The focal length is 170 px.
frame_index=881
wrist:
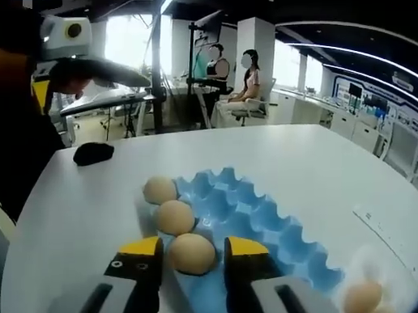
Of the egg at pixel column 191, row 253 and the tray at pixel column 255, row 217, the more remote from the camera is the tray.
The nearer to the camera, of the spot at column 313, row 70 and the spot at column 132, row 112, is the spot at column 132, row 112.
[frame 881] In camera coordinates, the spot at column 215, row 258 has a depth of 12.8 cm.
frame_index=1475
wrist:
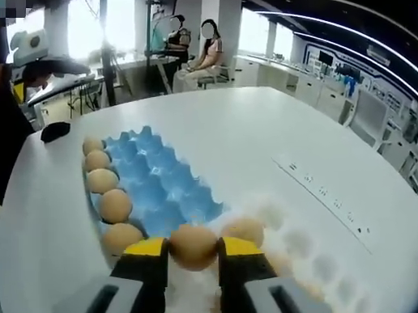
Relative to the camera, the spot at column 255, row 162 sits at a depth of 32.1 cm.
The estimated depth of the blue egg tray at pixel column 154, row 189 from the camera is 20.7 cm.
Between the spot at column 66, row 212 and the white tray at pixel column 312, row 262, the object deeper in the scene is the spot at column 66, row 212.
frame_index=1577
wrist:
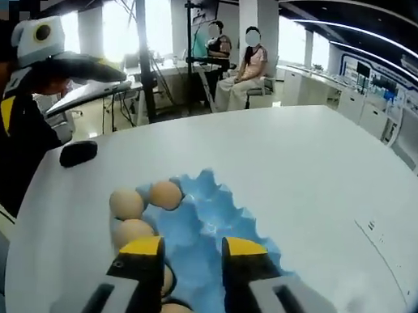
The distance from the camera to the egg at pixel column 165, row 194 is 18.0 cm.
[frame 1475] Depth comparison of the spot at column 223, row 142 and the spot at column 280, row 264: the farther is the spot at column 223, row 142.
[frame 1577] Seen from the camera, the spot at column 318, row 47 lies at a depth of 413.9 cm.
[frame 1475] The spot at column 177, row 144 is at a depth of 34.0 cm.
